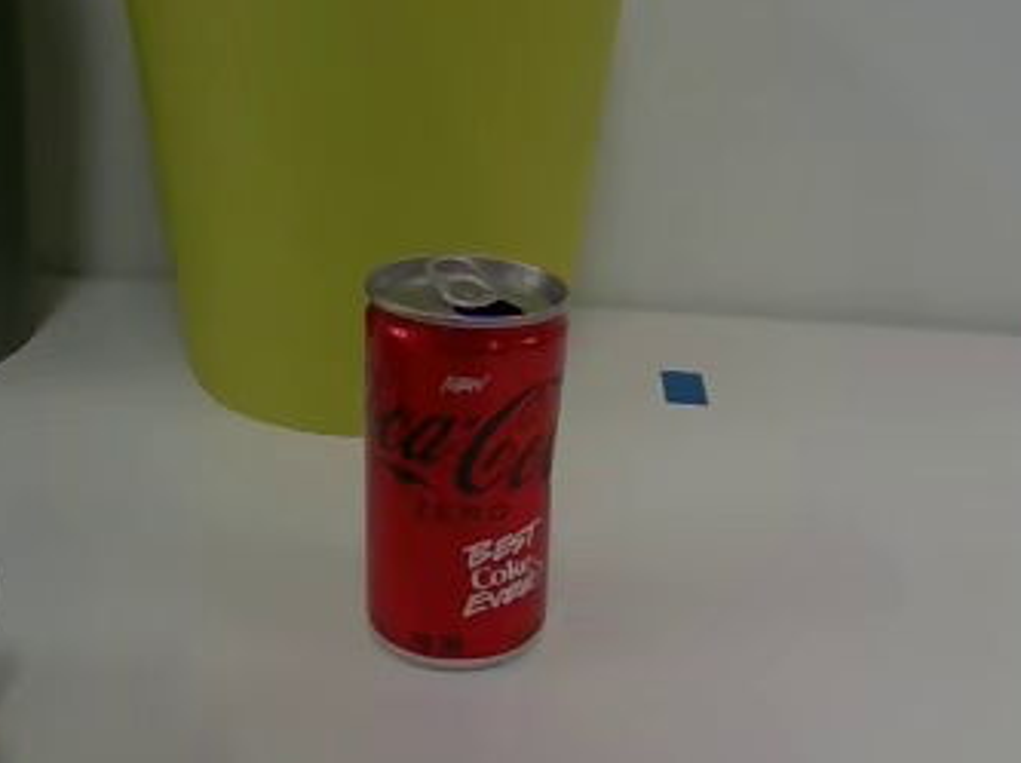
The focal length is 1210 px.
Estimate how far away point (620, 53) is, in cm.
56.9
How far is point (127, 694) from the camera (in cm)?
31.7
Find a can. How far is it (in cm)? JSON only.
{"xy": [461, 458], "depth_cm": 30.3}
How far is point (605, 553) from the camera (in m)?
0.407
